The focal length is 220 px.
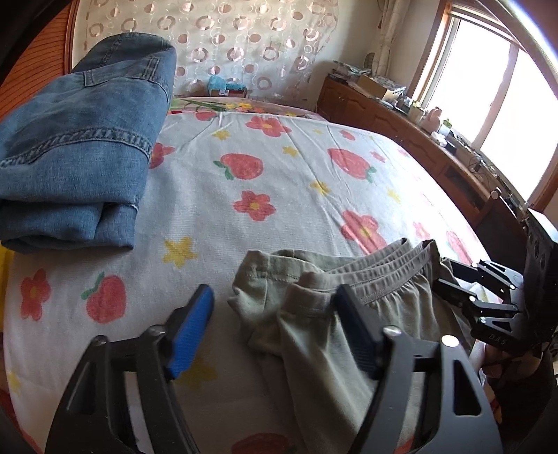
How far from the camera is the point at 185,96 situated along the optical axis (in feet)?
5.070

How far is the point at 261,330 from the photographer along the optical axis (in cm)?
10.4

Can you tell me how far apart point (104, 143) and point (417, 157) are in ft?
5.229

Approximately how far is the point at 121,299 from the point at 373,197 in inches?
10.75

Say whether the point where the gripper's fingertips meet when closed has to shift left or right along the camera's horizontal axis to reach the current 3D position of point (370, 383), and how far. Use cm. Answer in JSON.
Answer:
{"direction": "right", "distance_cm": 5.8}

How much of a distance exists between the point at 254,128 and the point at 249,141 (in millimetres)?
44

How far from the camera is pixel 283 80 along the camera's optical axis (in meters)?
1.674

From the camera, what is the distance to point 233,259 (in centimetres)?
14.6

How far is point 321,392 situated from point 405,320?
3.80 inches

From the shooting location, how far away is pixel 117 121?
10.0cm

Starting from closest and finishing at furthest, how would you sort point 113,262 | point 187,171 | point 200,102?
1. point 113,262
2. point 187,171
3. point 200,102

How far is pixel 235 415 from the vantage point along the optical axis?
0.279ft

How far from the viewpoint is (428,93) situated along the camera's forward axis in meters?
1.267

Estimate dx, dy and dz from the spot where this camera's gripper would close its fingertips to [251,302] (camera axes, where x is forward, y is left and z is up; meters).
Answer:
(-0.020, 0.012, 0.000)

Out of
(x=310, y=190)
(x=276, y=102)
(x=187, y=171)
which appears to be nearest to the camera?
(x=187, y=171)

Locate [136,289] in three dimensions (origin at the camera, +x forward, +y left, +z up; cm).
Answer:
(11.4, 8.7, -3.4)

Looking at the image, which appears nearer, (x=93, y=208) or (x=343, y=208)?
(x=93, y=208)

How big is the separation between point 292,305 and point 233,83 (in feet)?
6.711

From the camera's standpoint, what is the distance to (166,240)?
0.141 metres

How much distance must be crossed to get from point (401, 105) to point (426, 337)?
1.999 meters

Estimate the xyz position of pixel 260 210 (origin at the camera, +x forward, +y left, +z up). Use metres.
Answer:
(0.181, 0.011, 0.021)

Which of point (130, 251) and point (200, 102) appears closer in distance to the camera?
point (130, 251)

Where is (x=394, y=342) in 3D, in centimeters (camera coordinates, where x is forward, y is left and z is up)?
(6.2, -4.4, -3.8)

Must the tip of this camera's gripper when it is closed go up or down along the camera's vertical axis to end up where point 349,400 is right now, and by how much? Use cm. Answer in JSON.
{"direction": "down", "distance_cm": 4.9}

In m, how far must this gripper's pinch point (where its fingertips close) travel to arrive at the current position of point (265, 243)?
0.043

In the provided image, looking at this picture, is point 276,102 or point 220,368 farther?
point 276,102

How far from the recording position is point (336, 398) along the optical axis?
78 mm
